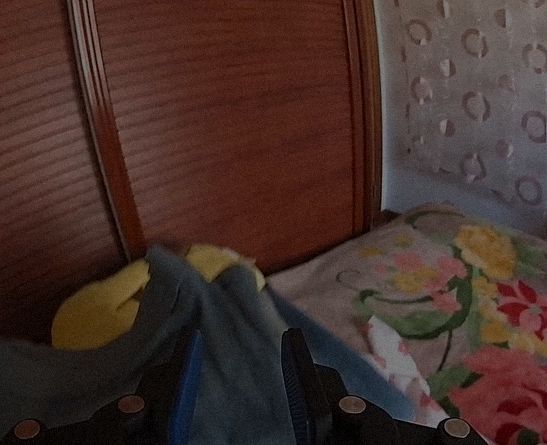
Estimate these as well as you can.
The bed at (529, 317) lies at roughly 63.2 centimetres from the camera.
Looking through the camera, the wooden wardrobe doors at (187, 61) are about 65.9 centimetres away.
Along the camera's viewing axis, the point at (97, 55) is 52.7 centimetres out.
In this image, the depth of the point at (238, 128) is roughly 78.7 centimetres.
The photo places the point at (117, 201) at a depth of 63.8 centimetres.
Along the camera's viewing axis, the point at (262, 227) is 91.8 centimetres out.
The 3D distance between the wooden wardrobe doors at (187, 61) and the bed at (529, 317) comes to 90.1 centimetres.
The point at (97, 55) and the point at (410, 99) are 163.8 centimetres apart.
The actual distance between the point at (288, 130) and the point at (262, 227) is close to 25.4 centimetres.
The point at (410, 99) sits 174.9 centimetres from the camera.
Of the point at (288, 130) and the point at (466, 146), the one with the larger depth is the point at (466, 146).
